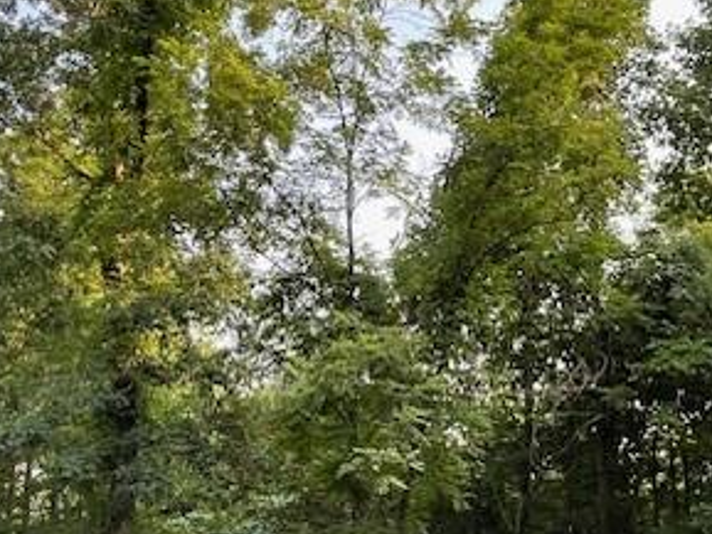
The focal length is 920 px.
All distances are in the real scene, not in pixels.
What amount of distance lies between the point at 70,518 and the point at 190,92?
6.35 metres

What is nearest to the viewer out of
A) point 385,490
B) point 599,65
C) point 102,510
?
point 385,490

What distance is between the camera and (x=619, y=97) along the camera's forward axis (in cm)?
1505

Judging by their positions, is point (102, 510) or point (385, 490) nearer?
point (385, 490)

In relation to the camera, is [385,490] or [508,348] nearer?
[385,490]

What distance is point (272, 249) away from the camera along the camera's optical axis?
1076 centimetres

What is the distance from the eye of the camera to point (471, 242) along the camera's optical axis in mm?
10058

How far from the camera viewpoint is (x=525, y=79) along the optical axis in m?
9.67

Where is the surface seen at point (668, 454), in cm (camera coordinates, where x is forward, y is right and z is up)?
(1413, 496, -297)

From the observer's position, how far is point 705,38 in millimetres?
15190

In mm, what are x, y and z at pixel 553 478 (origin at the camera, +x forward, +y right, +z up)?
(14302, 3148, -3380)

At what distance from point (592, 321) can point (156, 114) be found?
6.27 metres

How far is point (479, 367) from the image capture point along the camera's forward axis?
35.8 feet

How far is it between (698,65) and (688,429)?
6216mm

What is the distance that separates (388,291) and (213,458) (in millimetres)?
2857

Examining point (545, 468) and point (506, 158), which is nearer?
point (506, 158)

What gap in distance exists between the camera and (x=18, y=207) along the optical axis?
38.7 feet

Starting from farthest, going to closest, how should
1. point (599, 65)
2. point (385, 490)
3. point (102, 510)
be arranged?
point (102, 510) → point (599, 65) → point (385, 490)

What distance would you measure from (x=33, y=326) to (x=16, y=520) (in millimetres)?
3701

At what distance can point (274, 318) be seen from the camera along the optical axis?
1078 centimetres

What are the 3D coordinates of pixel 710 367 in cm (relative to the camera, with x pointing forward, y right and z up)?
(1169, 465, -132)

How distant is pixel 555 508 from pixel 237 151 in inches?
313

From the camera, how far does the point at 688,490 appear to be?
14.0 metres
